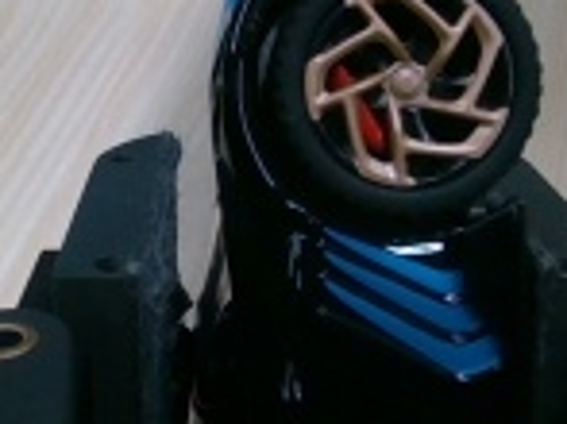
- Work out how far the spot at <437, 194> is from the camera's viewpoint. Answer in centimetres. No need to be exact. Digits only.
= 8
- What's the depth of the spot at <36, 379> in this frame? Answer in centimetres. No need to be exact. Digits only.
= 6
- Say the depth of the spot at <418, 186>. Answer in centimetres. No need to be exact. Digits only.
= 8
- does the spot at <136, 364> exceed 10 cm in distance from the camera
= No.
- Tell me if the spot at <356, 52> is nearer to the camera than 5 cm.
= No.
